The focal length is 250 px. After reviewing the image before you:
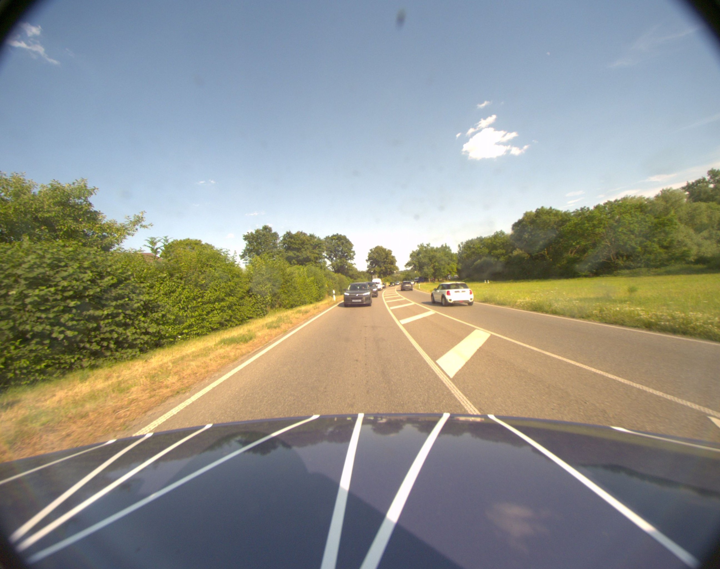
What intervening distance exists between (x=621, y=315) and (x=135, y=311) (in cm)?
1432

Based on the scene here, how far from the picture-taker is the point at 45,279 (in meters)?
4.72

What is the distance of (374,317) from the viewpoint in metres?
12.3

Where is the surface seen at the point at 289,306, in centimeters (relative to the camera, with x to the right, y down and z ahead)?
(-456, 123, 1612)

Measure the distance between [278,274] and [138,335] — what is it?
33.4 feet

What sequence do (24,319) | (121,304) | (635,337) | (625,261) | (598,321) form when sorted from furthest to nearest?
(625,261)
(598,321)
(635,337)
(121,304)
(24,319)

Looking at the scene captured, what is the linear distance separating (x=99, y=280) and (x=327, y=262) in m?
67.2

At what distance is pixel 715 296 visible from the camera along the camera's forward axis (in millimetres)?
10135

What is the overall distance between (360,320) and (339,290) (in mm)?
25279

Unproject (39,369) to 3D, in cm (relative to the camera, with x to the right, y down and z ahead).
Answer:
(-578, 147, 454)

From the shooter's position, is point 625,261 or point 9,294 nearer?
point 9,294

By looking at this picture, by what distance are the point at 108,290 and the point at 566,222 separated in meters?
74.3

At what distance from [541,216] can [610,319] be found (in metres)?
72.9

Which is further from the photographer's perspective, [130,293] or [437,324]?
[437,324]

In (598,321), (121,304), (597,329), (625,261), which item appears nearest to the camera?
(121,304)

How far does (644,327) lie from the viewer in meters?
7.28

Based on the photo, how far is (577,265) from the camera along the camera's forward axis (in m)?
48.9

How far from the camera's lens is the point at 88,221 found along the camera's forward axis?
770 centimetres

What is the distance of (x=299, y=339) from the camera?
26.1 ft

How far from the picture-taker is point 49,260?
16.5 ft

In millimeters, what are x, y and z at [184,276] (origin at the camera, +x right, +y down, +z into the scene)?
(-5683, -357, 8127)

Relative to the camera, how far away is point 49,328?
4.62 meters
